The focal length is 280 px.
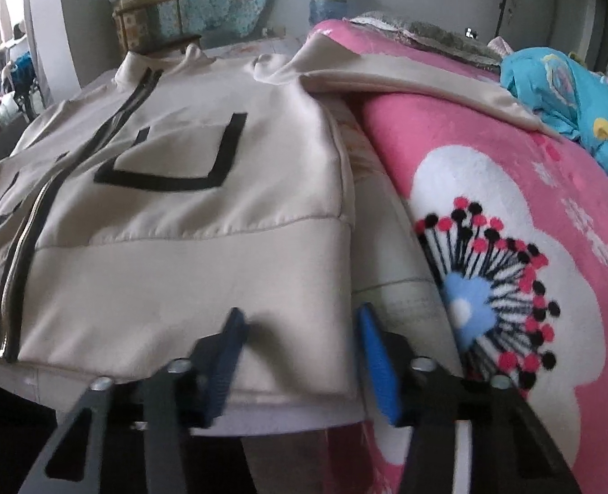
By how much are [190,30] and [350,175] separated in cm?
205.0

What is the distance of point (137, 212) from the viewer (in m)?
0.169

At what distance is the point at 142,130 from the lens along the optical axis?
246 millimetres

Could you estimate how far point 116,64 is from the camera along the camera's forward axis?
1.279 m

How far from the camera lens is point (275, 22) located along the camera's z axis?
4.690 ft

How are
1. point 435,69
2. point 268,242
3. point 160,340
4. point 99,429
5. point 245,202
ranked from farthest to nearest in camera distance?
point 435,69 → point 245,202 → point 268,242 → point 160,340 → point 99,429

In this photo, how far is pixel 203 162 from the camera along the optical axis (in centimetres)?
20.4

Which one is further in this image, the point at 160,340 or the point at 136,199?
the point at 136,199

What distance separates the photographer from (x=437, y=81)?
11.18 inches

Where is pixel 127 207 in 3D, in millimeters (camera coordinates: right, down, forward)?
(-128, -28, 170)

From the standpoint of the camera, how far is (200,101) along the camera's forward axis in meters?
0.284

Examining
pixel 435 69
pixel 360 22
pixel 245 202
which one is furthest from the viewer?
pixel 360 22

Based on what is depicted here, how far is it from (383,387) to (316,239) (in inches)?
3.38

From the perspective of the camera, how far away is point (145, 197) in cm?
18.0

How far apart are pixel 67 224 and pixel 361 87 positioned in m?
0.306

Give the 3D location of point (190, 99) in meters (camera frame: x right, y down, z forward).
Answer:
(-0.143, -0.188, 0.294)

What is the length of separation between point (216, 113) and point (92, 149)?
155mm

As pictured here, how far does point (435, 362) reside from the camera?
0.075 metres

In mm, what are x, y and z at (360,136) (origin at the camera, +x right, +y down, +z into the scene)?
(50, -97, 227)

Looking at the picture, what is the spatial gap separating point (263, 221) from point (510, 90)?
68.3 centimetres

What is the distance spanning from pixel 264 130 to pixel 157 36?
2023 mm

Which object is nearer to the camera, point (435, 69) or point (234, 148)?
point (234, 148)
